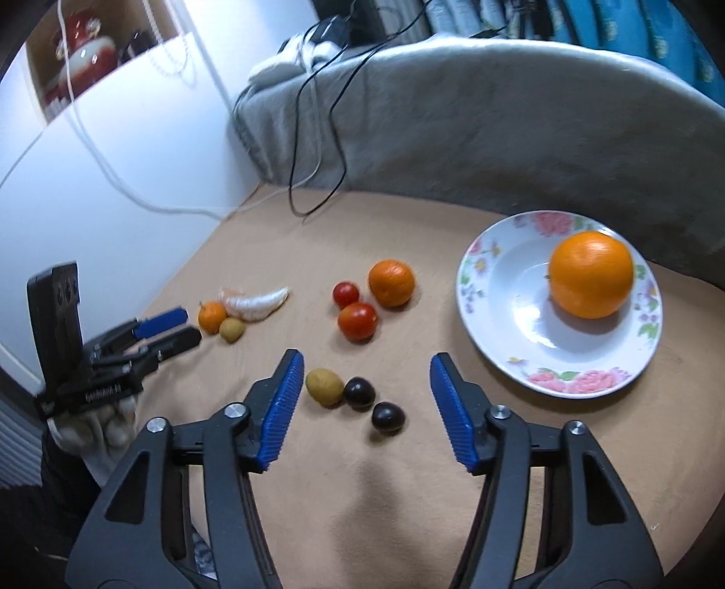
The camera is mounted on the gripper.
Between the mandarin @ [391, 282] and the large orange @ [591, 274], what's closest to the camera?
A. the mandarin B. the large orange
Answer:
B.
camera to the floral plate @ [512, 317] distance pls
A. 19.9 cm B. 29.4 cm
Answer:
A.
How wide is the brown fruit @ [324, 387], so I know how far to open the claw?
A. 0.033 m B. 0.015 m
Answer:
A.
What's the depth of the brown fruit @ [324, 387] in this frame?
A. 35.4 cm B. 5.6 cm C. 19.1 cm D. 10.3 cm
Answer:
C.
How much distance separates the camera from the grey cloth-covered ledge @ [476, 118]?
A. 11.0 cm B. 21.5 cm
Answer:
B.
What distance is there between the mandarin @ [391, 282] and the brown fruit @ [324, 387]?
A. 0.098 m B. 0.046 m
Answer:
A.
